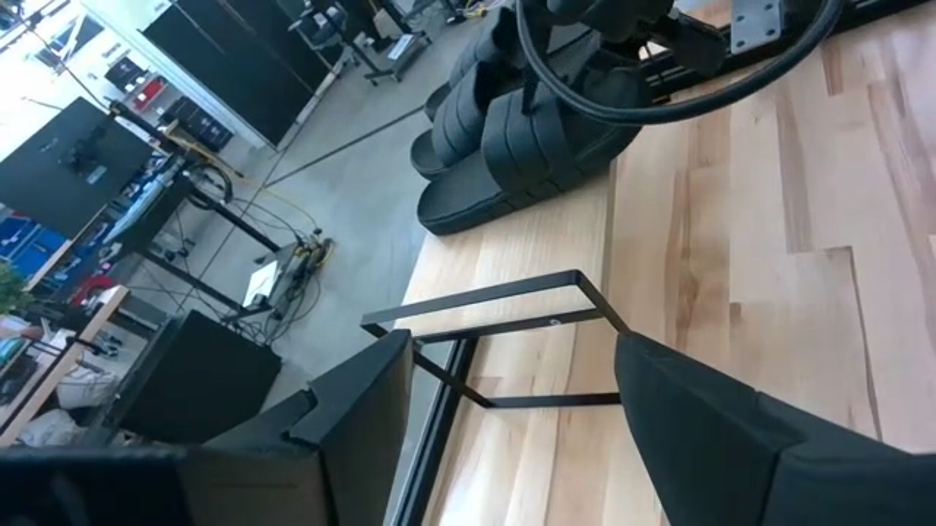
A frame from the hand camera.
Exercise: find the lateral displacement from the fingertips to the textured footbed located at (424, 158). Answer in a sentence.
The lateral offset of the textured footbed located at (424, 158) from the gripper fingertips is 6.3 cm to the left.
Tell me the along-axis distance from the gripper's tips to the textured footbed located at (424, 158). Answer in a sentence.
Along the gripper's pointing direction, the textured footbed located at (424, 158) lies ahead of the fingertips by 42.5 cm.
